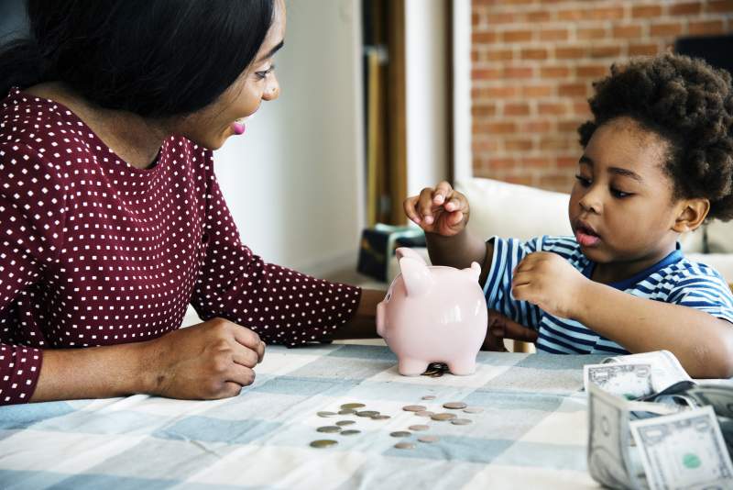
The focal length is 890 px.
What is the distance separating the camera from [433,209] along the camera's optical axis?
135cm

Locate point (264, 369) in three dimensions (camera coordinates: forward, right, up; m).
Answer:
(1.10, -0.13, -0.15)

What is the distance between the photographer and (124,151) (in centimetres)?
115

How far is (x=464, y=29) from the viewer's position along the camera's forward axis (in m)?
5.34

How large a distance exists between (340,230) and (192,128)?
4.28m

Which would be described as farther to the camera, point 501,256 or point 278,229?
point 278,229

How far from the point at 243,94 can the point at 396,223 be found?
4.55 metres

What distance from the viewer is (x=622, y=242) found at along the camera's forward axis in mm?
1298

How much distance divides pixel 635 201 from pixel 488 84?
416 centimetres

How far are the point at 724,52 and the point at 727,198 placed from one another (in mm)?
3730

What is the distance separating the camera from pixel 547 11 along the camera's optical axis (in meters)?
5.18

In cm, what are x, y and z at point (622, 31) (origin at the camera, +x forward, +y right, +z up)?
(508, 147, 122)

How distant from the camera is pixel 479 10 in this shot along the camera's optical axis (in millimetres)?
5277

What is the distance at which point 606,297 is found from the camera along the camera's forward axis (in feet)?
3.59

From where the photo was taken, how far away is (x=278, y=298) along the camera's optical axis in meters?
1.32

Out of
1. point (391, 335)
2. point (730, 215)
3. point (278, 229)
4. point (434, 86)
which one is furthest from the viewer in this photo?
point (434, 86)

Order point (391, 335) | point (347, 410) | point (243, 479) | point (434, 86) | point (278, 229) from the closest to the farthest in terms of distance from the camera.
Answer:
point (243, 479) → point (347, 410) → point (391, 335) → point (278, 229) → point (434, 86)

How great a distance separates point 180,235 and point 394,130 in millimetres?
4390

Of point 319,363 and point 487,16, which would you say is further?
point 487,16

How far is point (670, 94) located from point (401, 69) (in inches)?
164

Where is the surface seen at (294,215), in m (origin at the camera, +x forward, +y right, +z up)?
(4.77, -0.39, 0.16)

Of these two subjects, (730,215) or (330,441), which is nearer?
(330,441)

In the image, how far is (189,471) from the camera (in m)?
0.74
